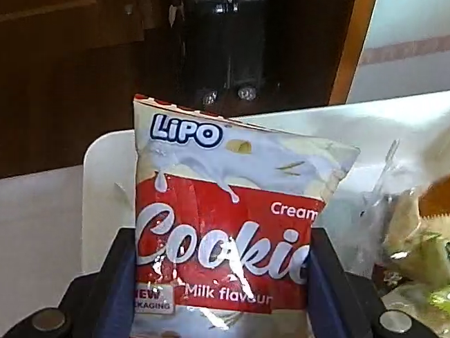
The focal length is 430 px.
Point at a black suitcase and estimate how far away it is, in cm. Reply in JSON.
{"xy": [219, 27], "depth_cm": 100.3}
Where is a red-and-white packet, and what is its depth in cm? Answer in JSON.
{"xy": [231, 199], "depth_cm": 10.9}
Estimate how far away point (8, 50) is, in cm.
131.4
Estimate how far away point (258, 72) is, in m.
1.155
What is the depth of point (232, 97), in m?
1.225
